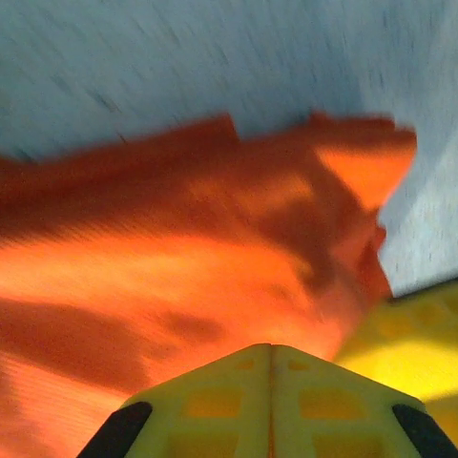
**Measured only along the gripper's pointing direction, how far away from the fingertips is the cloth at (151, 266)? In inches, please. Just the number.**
1.3

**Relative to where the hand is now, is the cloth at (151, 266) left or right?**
left

